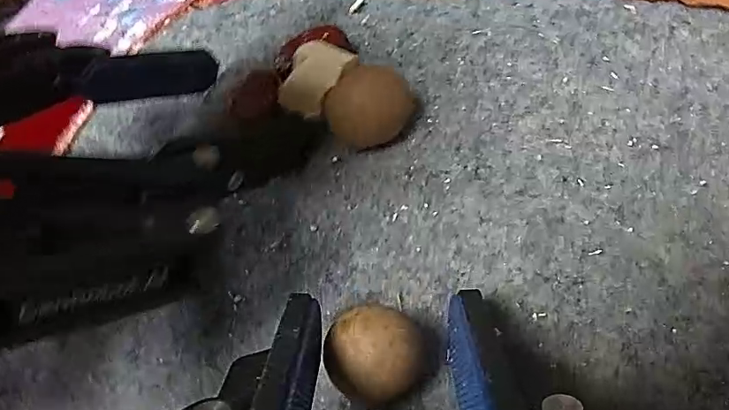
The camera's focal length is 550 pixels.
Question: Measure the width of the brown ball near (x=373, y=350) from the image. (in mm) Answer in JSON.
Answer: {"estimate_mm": 22}

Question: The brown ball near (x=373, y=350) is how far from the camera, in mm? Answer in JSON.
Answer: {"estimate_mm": 108}

